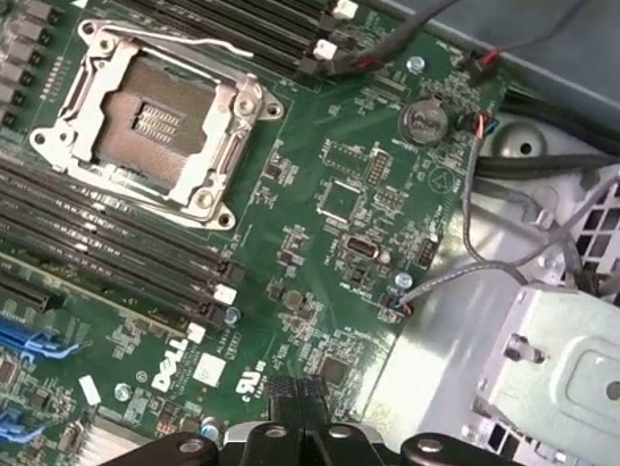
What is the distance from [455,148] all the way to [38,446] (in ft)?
0.79

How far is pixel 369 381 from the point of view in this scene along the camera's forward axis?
0.808 feet

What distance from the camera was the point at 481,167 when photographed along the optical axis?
26.3 cm

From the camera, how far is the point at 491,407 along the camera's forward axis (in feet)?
0.56

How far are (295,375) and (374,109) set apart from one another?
0.13 meters

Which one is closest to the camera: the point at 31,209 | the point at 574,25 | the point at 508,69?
the point at 574,25

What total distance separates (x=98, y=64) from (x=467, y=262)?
199mm

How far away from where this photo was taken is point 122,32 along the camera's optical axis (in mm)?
232

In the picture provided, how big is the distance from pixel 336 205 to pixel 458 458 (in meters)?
0.16

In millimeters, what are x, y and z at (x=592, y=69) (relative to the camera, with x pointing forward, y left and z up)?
(232, -121, 70)

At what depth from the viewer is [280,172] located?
243 millimetres

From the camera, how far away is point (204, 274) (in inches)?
9.23

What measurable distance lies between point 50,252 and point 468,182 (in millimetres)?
191

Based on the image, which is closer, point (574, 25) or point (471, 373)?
point (574, 25)

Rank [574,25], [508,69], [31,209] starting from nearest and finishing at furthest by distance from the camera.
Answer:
[574,25]
[31,209]
[508,69]

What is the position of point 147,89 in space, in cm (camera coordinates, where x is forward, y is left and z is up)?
(23.5, 7.5, 6.6)

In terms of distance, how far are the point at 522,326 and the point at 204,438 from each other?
0.370 ft

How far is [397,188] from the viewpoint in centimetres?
24.8

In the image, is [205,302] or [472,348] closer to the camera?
[205,302]

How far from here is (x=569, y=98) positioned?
10.23 inches

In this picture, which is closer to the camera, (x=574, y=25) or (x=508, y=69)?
(x=574, y=25)

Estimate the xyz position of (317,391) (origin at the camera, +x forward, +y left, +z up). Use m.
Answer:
(0.146, -0.002, -0.044)

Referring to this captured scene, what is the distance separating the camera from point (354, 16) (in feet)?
0.81
